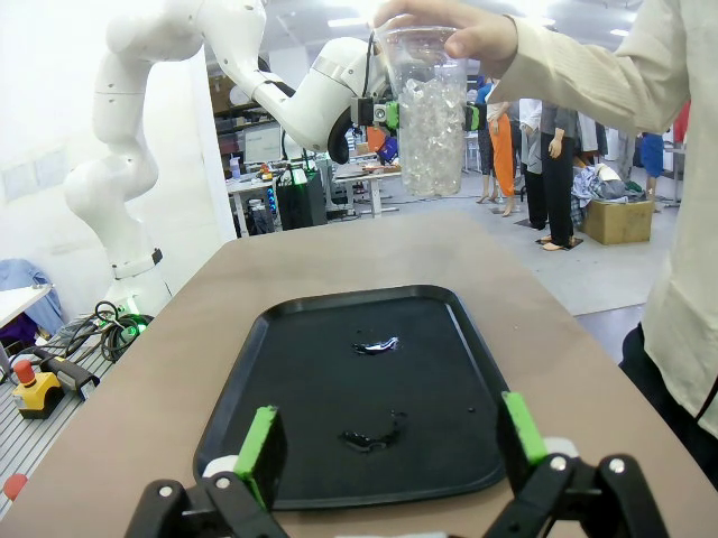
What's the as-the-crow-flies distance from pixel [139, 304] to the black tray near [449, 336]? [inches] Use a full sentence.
Going straight from pixel [139, 304] to the black tray near [449, 336] covers 26.5 inches.

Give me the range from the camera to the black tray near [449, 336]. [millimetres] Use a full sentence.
From the lens, the black tray near [449, 336] is about 418 millimetres away.

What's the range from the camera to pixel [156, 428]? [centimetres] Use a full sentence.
The z-distance from the camera to pixel [156, 428] is 34.2 centimetres.

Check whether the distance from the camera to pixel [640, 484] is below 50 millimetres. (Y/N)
N.

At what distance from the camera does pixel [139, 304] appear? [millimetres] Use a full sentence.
The depth of pixel [139, 304] is 798 millimetres.

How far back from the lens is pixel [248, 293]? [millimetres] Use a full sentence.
The z-distance from the camera to pixel [248, 293] is 635 millimetres.

